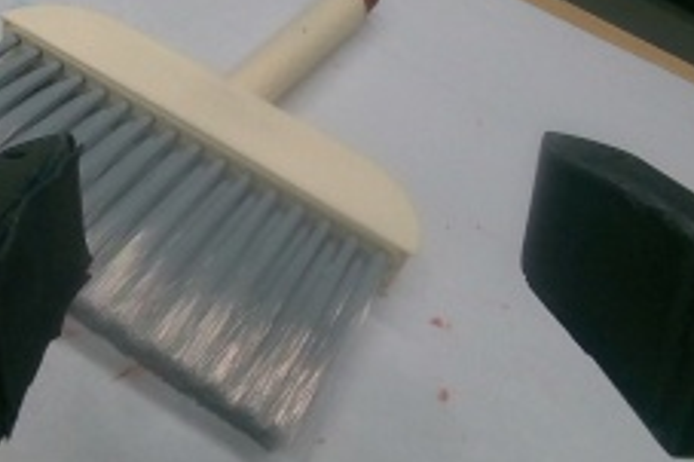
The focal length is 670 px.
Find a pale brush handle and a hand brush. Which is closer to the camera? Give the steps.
Pale brush handle: pixel (322, 26), depth ≈ 29.1 cm
Hand brush: pixel (252, 224), depth ≈ 20.1 cm
Compare the depths: 20.1 < 29.1
Closer to the camera: hand brush
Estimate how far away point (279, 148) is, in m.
0.218
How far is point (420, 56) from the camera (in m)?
0.340
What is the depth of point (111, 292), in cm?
17.5
